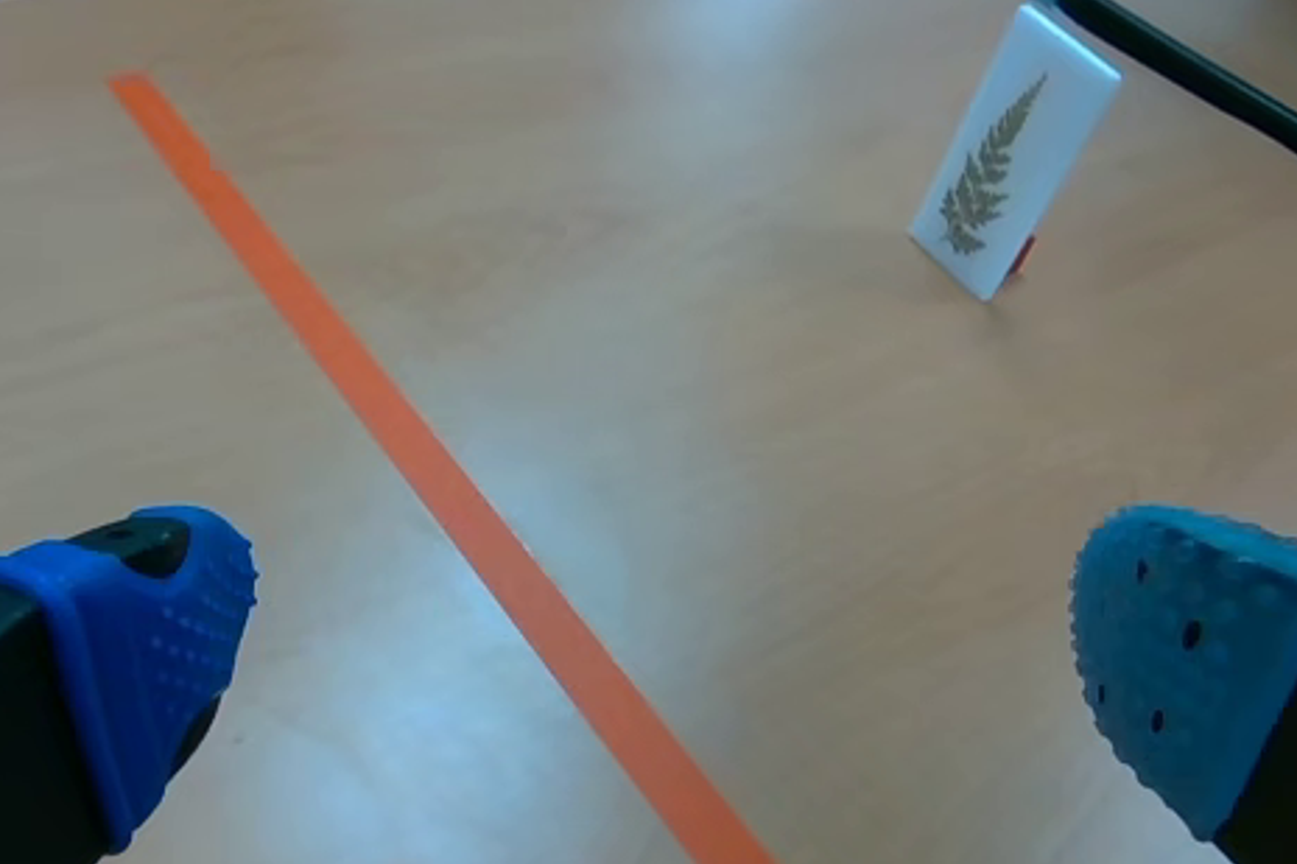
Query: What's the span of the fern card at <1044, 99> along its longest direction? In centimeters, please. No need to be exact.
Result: 11 cm
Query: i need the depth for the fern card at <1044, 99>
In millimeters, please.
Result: 425 mm
